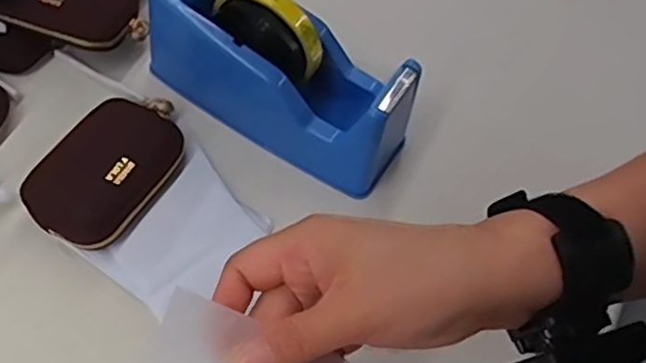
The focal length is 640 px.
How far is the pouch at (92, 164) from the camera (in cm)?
46.6
